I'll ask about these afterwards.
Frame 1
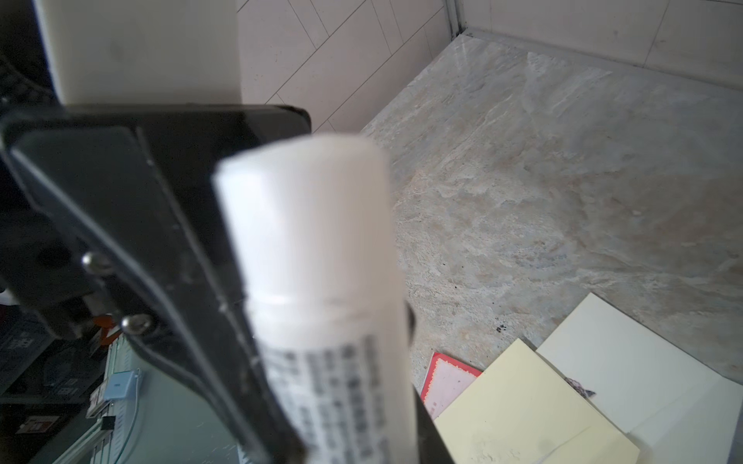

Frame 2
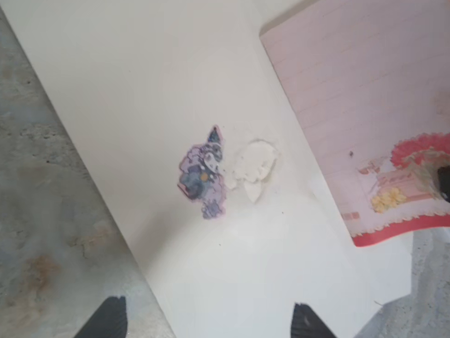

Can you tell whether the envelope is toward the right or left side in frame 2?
left
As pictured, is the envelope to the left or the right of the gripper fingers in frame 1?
right
